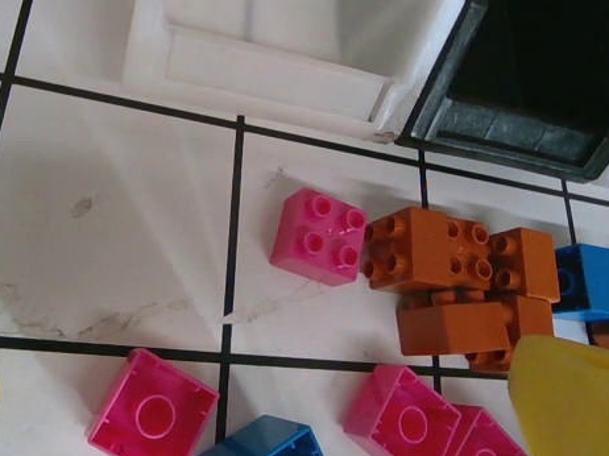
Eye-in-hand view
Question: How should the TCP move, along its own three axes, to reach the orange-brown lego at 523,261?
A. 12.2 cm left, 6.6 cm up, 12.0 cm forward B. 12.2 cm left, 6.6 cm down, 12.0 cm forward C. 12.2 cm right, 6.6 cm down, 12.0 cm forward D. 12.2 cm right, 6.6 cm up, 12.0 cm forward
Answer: C. 12.2 cm right, 6.6 cm down, 12.0 cm forward

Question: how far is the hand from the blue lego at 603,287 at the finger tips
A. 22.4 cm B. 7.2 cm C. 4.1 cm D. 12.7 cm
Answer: A. 22.4 cm

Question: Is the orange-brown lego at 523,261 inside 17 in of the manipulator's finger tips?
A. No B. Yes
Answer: B. Yes

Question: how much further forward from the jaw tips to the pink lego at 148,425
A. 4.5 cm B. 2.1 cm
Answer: A. 4.5 cm

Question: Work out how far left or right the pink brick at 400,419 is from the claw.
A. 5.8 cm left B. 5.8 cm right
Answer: B. 5.8 cm right

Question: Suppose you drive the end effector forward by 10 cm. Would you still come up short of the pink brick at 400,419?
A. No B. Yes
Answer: A. No

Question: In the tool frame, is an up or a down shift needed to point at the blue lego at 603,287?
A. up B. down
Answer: B. down

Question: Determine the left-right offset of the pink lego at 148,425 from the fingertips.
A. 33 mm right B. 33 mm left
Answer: B. 33 mm left

